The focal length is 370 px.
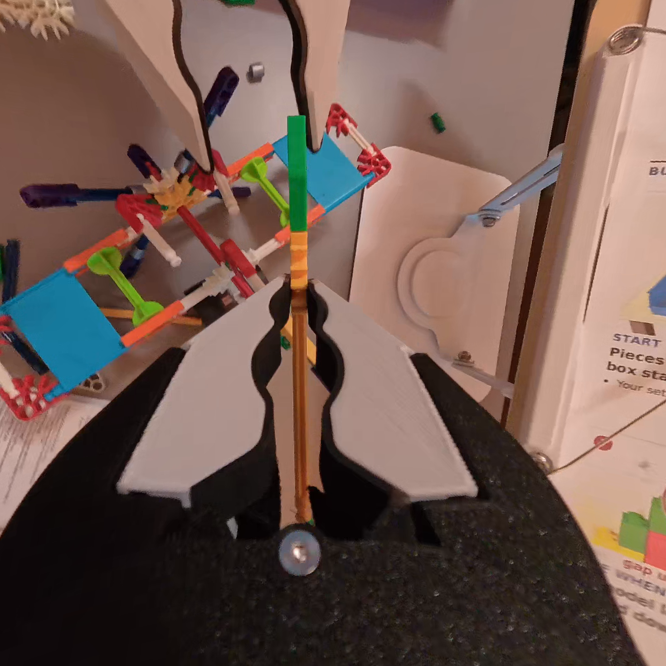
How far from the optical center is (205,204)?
0.892 feet

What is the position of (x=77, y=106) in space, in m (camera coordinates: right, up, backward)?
(-0.179, 0.159, -0.234)

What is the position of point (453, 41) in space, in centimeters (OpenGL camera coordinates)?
(10.8, 26.9, -33.3)

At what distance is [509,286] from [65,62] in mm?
417

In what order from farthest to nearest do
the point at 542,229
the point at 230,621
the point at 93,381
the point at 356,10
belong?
the point at 542,229
the point at 356,10
the point at 93,381
the point at 230,621

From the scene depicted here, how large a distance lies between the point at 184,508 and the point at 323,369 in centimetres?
5.8

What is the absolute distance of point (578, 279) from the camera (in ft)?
0.553

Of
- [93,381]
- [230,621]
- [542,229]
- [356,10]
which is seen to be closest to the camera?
[230,621]

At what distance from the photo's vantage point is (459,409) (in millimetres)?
82

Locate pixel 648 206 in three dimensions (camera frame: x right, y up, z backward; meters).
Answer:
(0.142, 0.058, -0.177)

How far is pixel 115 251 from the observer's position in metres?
0.199

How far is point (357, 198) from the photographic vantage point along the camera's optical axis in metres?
0.318

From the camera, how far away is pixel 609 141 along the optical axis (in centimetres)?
16.5

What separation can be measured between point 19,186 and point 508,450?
315 mm

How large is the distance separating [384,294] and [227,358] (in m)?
0.256

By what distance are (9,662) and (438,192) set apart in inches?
14.55

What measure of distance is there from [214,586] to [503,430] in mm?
60

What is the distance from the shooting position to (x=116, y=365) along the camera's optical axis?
262 millimetres

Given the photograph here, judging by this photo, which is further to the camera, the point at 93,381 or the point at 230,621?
the point at 93,381

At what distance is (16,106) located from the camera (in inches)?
8.70

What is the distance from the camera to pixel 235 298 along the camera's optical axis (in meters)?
0.254

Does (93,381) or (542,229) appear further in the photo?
(542,229)

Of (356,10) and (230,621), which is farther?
(356,10)
